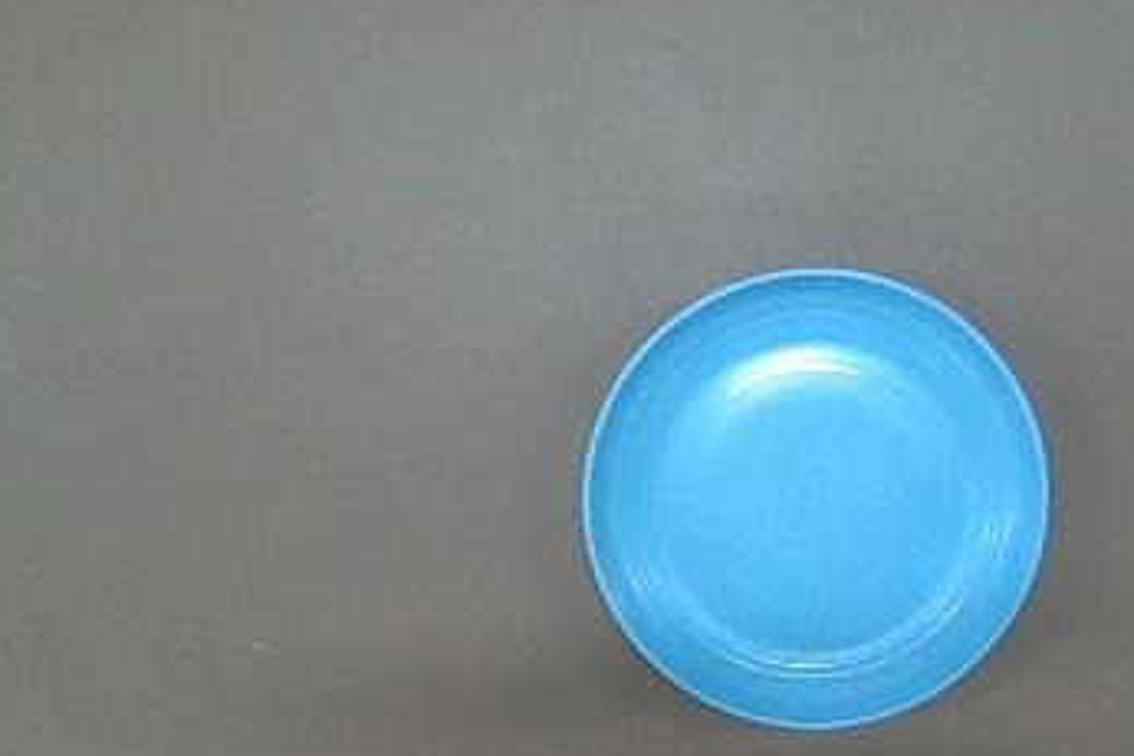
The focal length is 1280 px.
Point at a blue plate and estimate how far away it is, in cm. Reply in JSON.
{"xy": [820, 468], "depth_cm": 56.0}
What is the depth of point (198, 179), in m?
0.555
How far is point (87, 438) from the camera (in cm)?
57.4
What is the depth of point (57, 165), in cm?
55.7
